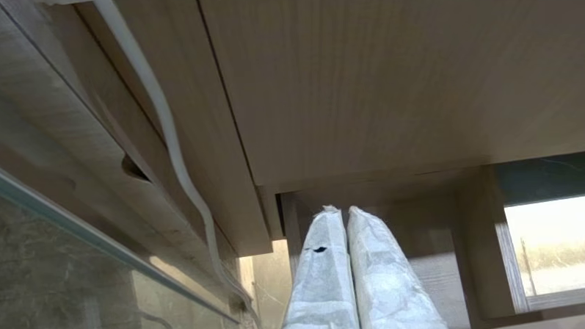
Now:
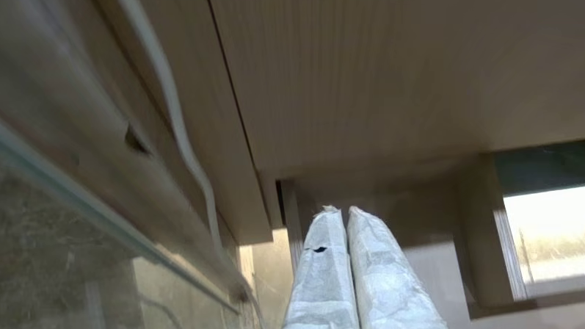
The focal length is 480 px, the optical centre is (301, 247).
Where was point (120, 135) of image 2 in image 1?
[116, 161]
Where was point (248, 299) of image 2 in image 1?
[247, 309]
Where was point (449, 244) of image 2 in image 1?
[450, 256]
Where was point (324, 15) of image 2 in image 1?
[323, 39]
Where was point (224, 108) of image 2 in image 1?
[223, 128]
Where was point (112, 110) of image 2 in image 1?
[108, 137]
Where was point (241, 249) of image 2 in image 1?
[240, 259]
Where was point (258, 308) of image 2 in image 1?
[257, 318]
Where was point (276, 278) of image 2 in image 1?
[276, 287]
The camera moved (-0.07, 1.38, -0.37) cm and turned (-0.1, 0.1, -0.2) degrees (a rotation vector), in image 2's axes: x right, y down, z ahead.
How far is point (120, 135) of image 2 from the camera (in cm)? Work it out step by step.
In image 1: (116, 161)
Lens distortion: small
With the camera's turn undone = (116, 161) rotated by (0.1, -0.1, 0.2) degrees = (115, 159)
Parallax in y = 159 - 135 = 24 px
Pixels from centre = 159 - 247 = -88 px
Depth = (focal length * move down - pixels from centre * move ahead) / parallax = (480 * 1.38 - (-88) * (-0.37)) / 24 = (662.4 - 32.56) / 24 = 629.84 / 24 = 26.2 cm
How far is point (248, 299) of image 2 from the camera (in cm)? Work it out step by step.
In image 1: (247, 309)
Lens distortion: small
With the camera's turn undone = (247, 309) rotated by (0.1, -0.1, 0.2) degrees = (246, 308)
Parallax in y = 308 - 299 = 9 px, too small to triangulate
Depth ≈ 77.4 cm
